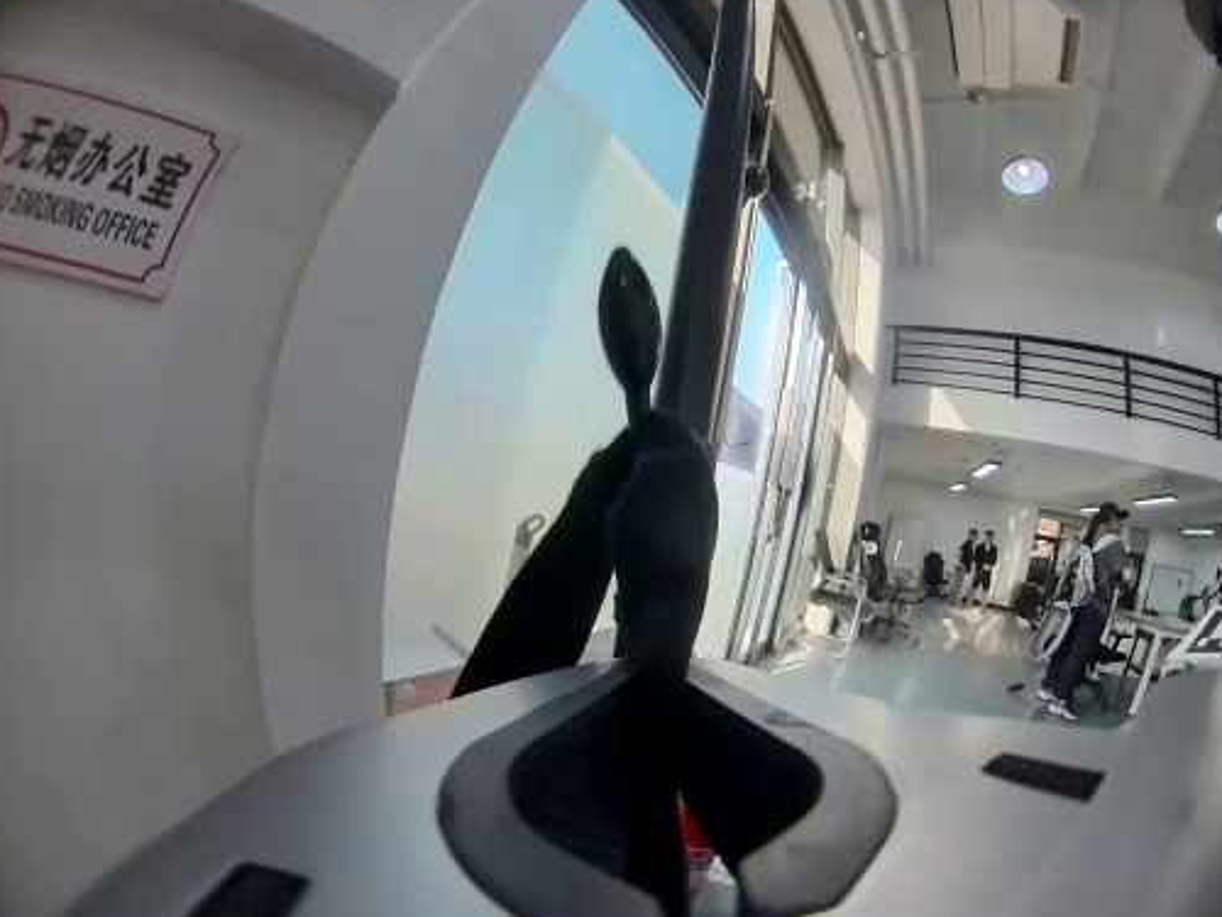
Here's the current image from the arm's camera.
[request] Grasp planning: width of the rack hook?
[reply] 1.9 cm.
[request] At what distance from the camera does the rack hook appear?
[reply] 10.9 cm.
